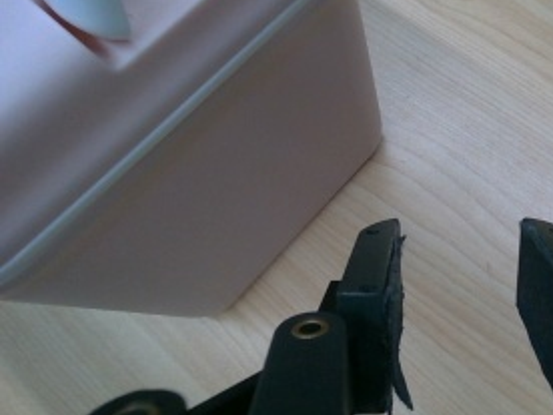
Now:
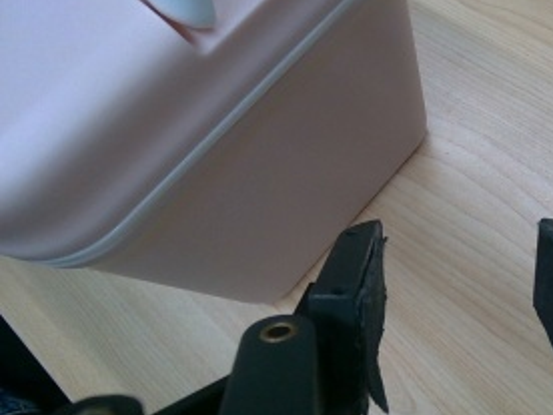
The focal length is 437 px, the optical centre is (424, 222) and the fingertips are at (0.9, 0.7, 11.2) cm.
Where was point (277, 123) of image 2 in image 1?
[211, 138]
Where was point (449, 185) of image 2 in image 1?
[404, 195]
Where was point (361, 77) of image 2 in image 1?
[308, 87]
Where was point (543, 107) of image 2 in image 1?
[501, 118]
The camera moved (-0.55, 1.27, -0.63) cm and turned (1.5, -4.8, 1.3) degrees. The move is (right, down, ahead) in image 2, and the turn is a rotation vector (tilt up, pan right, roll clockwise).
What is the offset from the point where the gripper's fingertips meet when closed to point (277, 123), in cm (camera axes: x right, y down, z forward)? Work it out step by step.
Match in image 1: (211, 138)
Lens distortion: small
With the camera's turn undone = (211, 138) rotated by (-1.5, 4.8, -1.3) degrees = (254, 157)
Shift in y = 157 - 123 = 34 px
Pixels from centre = 157 - 222 = -65 px
Depth = (focal length × move down - pixels from centre × move ahead) / shift = (437 × 1.27 - (-65) × (-0.63)) / 34 = (554.99 - 40.95) / 34 = 514.04 / 34 = 15.1 cm
Right of the camera = (x - centre x) × depth / focal length = (277 - 424) × 15.1 / 437 = -5.1 cm
Down from the camera = (y - centre y) × depth / focal length = (123 - 222) × 15.1 / 437 = -3.4 cm
Offset = (right, down, depth) - fingertips = (-5.1, -3.4, 15.1) - (0.9, 0.7, 11.2) = (-6.0, -4.1, 3.9) cm
Between the fingers? no
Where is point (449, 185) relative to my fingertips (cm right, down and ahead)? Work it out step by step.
Match in image 1: (404, 195)
Lens distortion: small
With the camera's turn undone = (404, 195) rotated by (-1.5, 4.8, -1.3) degrees = (440, 207)
Shift in y = 207 - 185 = 22 px
Pixels from centre = 207 - 222 = -15 px
Depth = (focal length × move down - pixels from centre × move ahead) / shift = (437 × 1.27 - (-15) × (-0.63)) / 22 = (554.99 - 9.45) / 22 = 545.54 / 22 = 24.8 cm
Right of the camera = (x - centre x) × depth / focal length = (449 - 424) × 24.8 / 437 = 1.4 cm
Down from the camera = (y - centre y) × depth / focal length = (185 - 222) × 24.8 / 437 = -2.1 cm
Offset = (right, down, depth) - fingertips = (1.4, -2.1, 24.8) - (0.9, 0.7, 11.2) = (0.5, -2.8, 13.6) cm
Between the fingers? no
